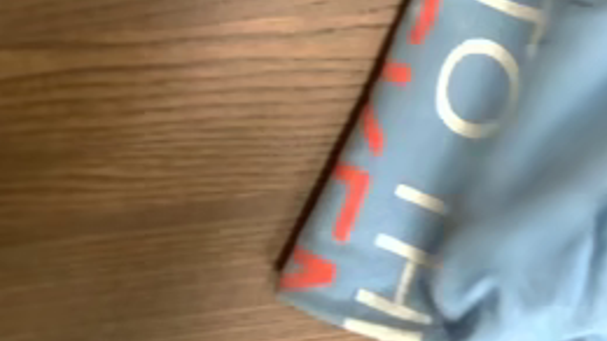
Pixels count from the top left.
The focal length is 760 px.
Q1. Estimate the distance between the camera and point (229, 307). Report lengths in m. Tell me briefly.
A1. Looks like 0.342 m.

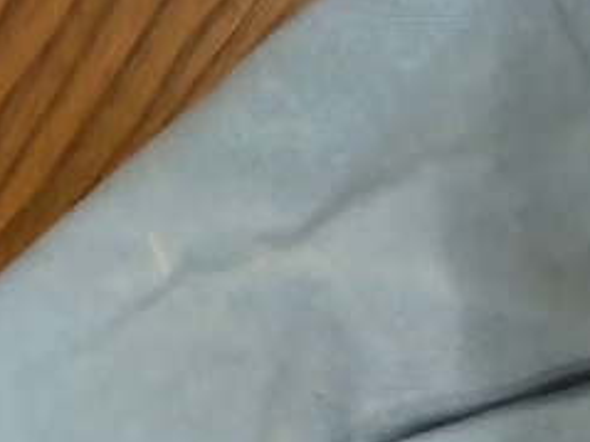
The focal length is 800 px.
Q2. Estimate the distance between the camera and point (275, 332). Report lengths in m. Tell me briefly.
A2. Looks like 0.187 m.

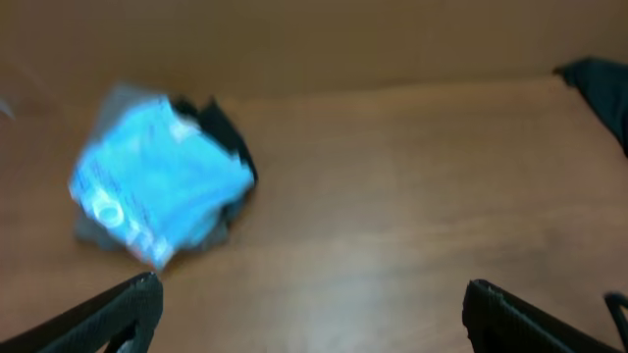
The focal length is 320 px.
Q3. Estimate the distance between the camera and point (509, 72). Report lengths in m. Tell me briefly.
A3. Looks like 0.840 m.

